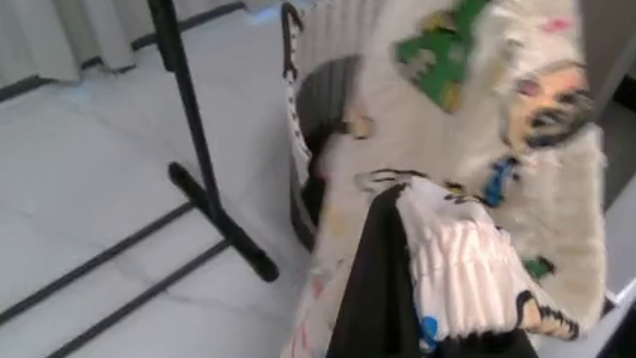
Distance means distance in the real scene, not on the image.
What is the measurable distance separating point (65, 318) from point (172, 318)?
0.690 ft

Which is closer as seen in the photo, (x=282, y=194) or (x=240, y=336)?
(x=240, y=336)

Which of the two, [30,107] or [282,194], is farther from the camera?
[30,107]

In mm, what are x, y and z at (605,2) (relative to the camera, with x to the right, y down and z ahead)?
(776, -480, 1279)

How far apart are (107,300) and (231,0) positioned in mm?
1094

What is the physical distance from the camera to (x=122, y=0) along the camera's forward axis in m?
1.47

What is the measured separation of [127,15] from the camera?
150.3 cm

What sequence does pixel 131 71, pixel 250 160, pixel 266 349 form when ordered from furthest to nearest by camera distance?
pixel 131 71
pixel 250 160
pixel 266 349

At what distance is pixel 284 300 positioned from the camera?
1.05 meters

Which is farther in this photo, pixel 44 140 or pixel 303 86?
pixel 44 140

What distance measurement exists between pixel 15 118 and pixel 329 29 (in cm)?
90.7

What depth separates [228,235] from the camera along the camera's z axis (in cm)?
112.2

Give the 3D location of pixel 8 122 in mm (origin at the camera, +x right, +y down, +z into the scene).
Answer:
(-801, -143, 1367)

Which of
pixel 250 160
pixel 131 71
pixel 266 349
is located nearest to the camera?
pixel 266 349

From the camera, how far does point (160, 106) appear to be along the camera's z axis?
4.706 ft

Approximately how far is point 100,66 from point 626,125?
5.280 feet

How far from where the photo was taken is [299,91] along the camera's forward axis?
1004 millimetres

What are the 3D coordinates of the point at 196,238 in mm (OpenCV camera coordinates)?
(-274, 140, 1150)

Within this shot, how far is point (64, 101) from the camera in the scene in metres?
1.43

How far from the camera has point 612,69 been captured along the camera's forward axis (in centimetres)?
134.4

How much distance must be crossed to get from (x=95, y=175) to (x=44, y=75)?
37.2cm

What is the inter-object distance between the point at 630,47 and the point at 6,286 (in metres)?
1.63

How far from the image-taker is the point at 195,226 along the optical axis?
117.0 cm
